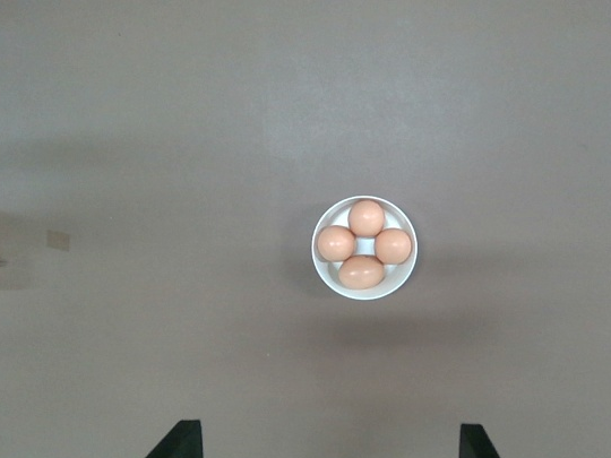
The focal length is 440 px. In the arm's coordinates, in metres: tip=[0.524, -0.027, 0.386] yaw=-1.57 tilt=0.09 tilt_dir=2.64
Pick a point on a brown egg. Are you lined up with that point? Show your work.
Brown egg: pixel (362, 271)
Where the gripper would land: (364, 267)
Gap right in the picture: about -0.002 m
Gap up in the picture: about -0.005 m
Picture right, in the arm's axes = (cos(yaw), sin(yaw)) = (cos(-1.57), sin(-1.57)) = (0.001, -1.000)
Picture up, in the arm's axes = (-sin(yaw), cos(yaw)) = (1.000, 0.001)
Move = gap right * picture right + gap up * picture up = -0.002 * (0.001, -1.000) + (-0.005) * (1.000, 0.001) = (-0.005, 0.002) m
Goal = tip + move = (0.524, -0.027) + (-0.005, 0.002) = (0.519, -0.025) m
Length of the move = sqrt((-0.005)^2 + 0.002^2) = 0.005 m
Lined up (within 0.02 m)? 0.005 < 0.02, so yes
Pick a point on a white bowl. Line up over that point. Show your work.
White bowl: pixel (336, 215)
Where the gripper would land: (364, 267)
Gap right in the picture: about -0.033 m
Gap up in the picture: about 0.058 m
Picture right, in the arm's axes = (cos(yaw), sin(yaw)) = (cos(-1.57), sin(-1.57)) = (0.001, -1.000)
Picture up, in the arm's axes = (-sin(yaw), cos(yaw)) = (1.000, 0.001)
Move = gap right * picture right + gap up * picture up = -0.033 * (0.001, -1.000) + 0.058 * (1.000, 0.001) = (0.058, 0.033) m
Goal = tip + move = (0.524, -0.027) + (0.058, 0.033) = (0.582, 0.006) m
Length of the move = sqrt(0.058^2 + 0.033^2) = 0.067 m
Lined up before the move (within 0.02 m)? 0.067 >= 0.02, so no
